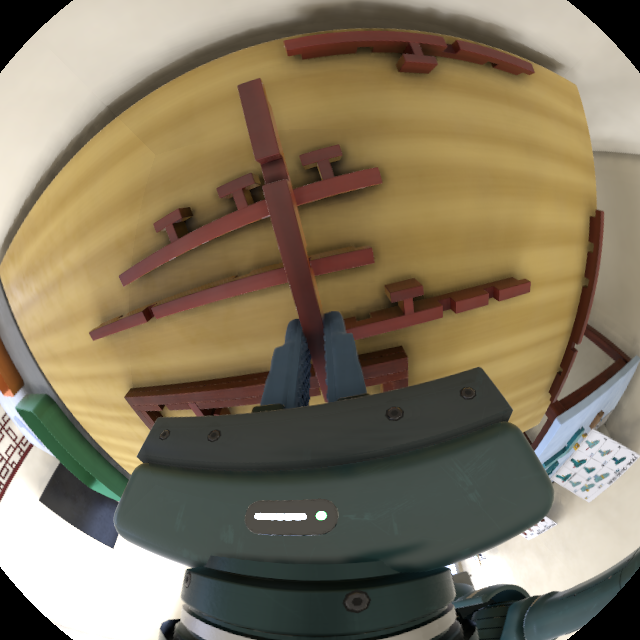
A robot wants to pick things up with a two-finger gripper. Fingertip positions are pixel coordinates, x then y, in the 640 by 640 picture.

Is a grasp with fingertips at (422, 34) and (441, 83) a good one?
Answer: Yes

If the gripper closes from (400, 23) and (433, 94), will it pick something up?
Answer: Yes

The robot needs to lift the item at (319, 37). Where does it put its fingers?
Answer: [[429, 30], [445, 71]]

